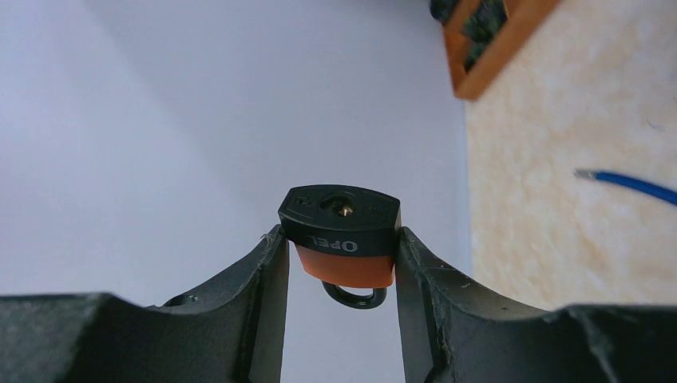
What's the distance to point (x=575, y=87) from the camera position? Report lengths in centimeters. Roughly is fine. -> 44 centimeters
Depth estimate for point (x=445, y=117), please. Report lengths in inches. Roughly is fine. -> 28 inches
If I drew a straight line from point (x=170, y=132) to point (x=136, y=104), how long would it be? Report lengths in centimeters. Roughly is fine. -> 7 centimeters
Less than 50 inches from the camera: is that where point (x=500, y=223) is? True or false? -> true
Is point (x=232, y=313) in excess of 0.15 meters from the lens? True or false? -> false
